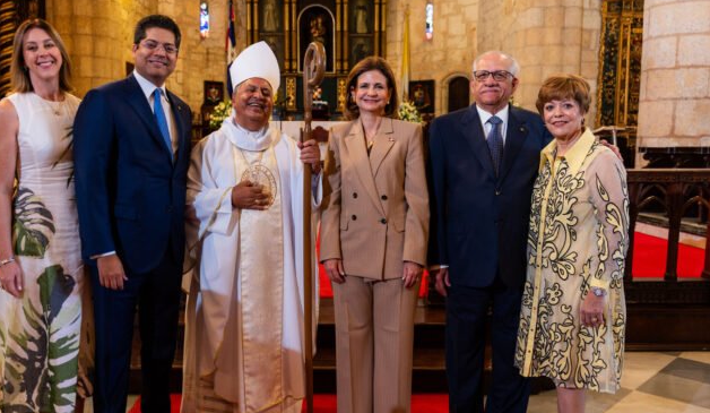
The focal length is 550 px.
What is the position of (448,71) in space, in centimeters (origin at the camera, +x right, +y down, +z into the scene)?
(238, -345, 1432)

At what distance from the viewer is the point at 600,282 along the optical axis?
2.16m

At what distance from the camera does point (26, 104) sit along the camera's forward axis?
7.13 ft

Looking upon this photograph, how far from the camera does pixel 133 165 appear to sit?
2.21 m

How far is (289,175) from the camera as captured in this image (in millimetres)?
2561

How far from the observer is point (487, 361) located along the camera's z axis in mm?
3357

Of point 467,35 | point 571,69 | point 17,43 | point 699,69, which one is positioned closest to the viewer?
point 17,43

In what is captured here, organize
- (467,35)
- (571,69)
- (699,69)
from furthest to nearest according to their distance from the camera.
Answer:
(467,35)
(571,69)
(699,69)

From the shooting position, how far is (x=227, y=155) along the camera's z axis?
2.46 m

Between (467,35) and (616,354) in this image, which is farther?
(467,35)

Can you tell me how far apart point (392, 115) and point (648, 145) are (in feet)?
18.2

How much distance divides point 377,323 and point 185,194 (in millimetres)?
1020

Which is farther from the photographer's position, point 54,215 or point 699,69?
point 699,69

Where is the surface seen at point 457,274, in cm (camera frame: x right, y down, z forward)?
(45, 30, 248)

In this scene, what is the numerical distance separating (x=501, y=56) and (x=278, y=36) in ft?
43.9

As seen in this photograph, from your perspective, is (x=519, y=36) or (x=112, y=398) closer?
(x=112, y=398)

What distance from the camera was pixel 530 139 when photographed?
248cm

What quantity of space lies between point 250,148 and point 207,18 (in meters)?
13.1

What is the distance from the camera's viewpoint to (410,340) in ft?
8.05

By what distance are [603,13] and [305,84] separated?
9.52 m

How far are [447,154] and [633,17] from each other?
942 cm

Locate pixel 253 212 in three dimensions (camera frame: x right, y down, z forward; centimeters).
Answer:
(-46, 3, 248)

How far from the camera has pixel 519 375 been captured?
8.35 ft
